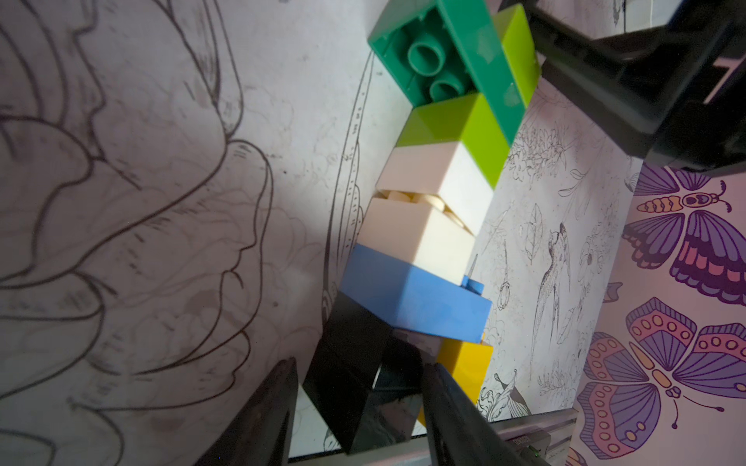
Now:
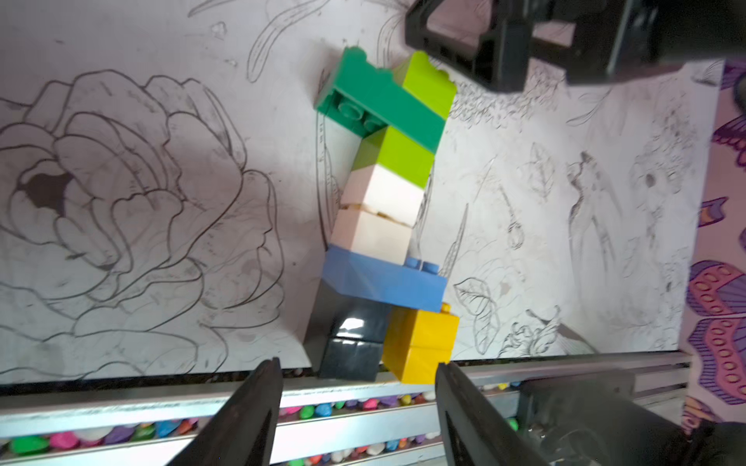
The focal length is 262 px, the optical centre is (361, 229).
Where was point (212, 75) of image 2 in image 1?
out of view
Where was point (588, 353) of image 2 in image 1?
[524, 415]
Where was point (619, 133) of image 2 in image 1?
[584, 212]
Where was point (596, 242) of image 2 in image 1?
[551, 309]
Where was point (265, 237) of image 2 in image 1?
[240, 257]
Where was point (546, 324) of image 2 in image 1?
[504, 388]
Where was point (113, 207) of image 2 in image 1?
out of view
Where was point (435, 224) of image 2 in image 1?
hidden
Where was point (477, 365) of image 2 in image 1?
hidden
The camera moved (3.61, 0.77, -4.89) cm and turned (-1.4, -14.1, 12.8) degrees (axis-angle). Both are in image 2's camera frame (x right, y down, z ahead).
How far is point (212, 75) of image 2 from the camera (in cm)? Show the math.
Same point in image 1: out of view, so can't triangulate
Depth by eye ≈ 12.3 cm
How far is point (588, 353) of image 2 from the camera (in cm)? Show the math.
Same point in image 1: (524, 415)
Lens distortion: small, but non-square pixels can throw off triangulation
Depth by eye ≈ 28.4 cm
